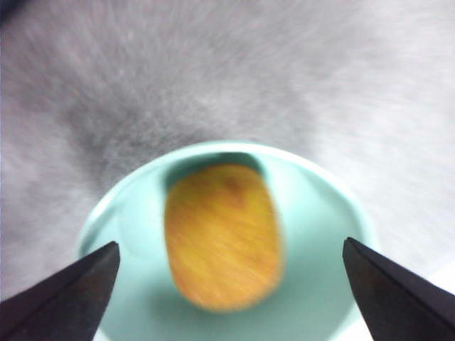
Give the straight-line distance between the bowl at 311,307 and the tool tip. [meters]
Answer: 0.071 m from the fingertips.
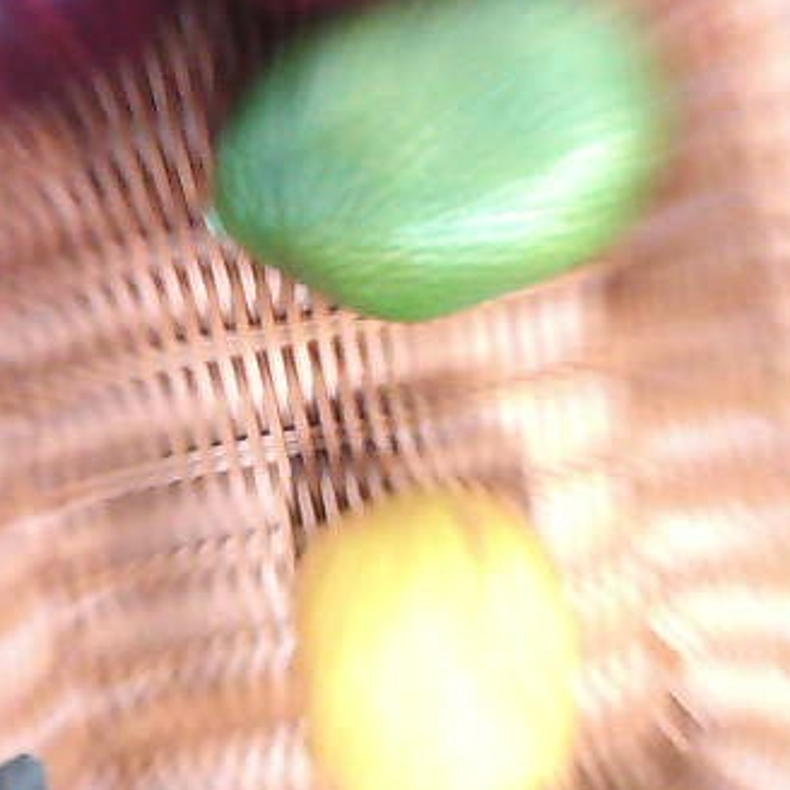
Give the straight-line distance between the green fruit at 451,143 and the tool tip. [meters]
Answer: 0.131 m from the fingertips.
